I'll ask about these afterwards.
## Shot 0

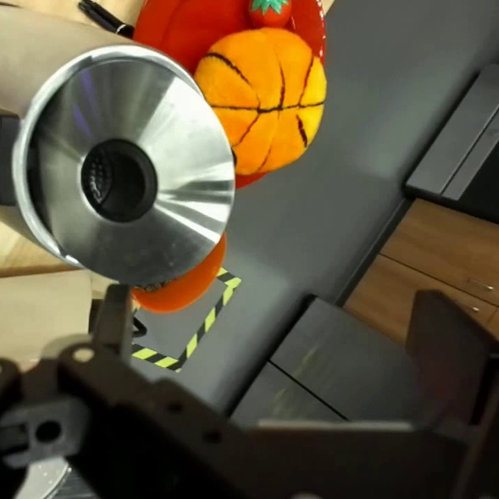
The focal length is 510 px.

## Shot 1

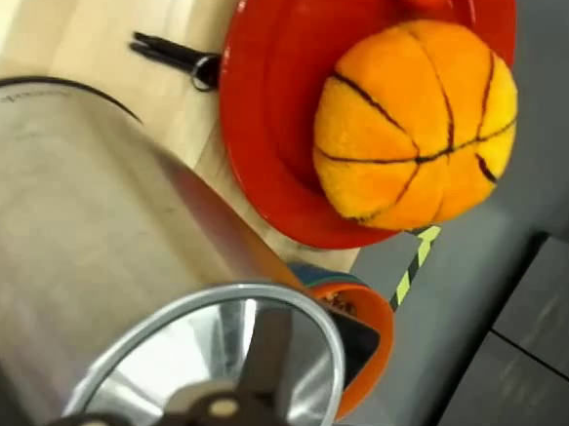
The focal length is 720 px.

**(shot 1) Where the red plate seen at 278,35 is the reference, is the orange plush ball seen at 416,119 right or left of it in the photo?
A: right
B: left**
A

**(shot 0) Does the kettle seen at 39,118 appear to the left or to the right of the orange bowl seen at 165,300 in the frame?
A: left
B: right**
A

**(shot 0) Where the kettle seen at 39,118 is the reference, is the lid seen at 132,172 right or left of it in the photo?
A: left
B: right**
B

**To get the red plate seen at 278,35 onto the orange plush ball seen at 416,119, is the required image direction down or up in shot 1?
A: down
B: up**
A

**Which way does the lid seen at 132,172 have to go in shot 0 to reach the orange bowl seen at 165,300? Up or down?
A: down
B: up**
A

